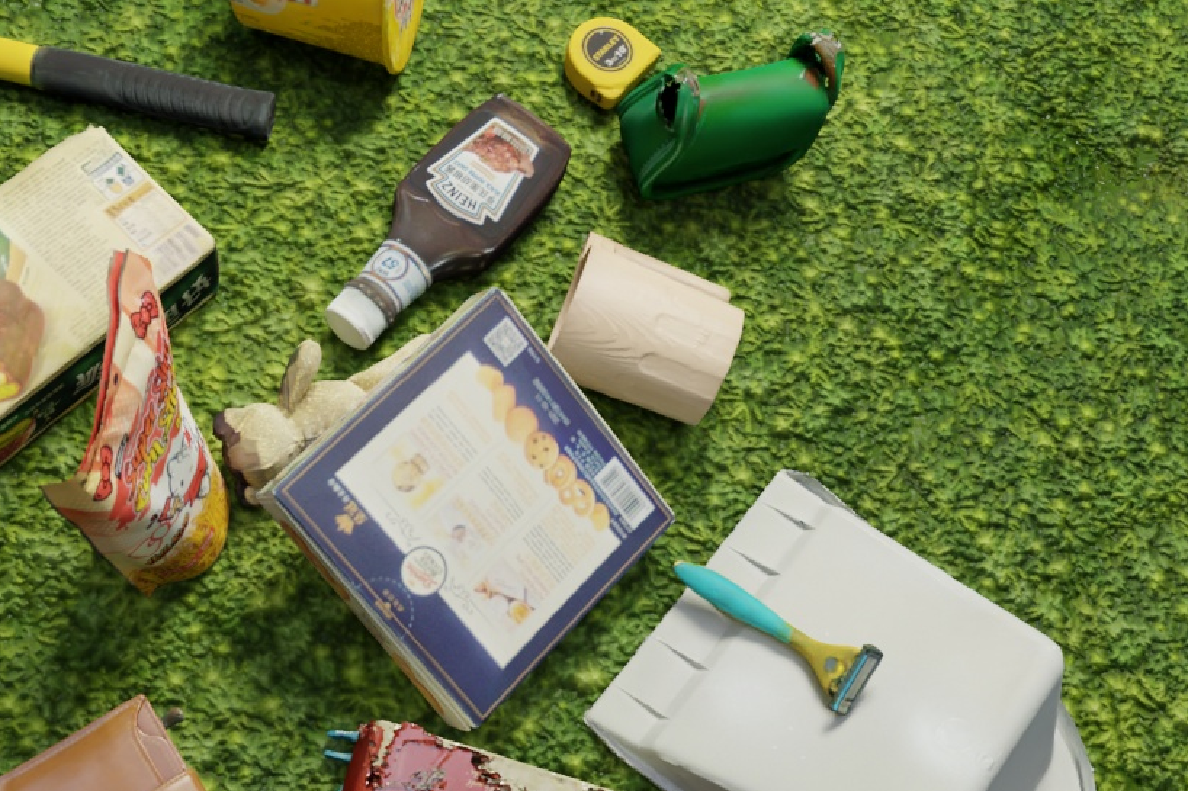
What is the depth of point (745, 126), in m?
0.834
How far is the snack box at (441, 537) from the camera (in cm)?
76.5
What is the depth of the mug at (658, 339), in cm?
84.2
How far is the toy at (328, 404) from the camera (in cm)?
80.2
